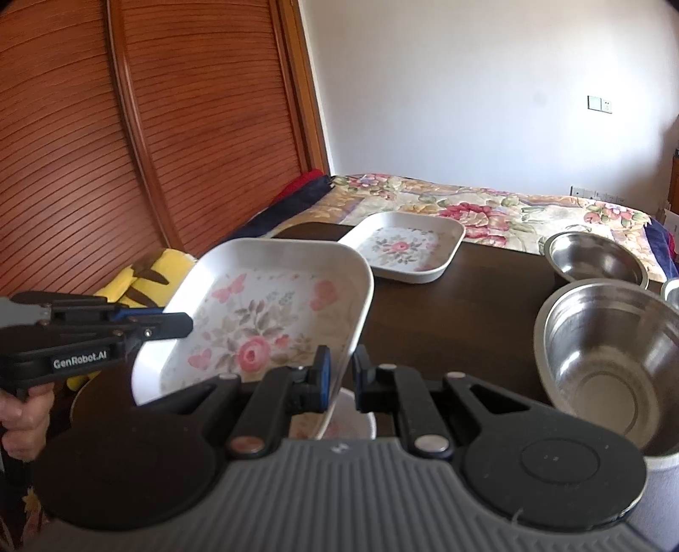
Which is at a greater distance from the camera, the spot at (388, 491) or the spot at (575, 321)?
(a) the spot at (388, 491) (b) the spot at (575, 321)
b
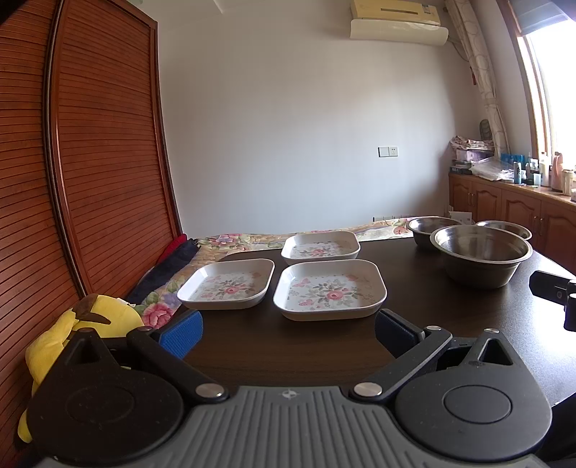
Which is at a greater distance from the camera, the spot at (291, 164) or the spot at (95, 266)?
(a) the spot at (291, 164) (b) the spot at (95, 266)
a
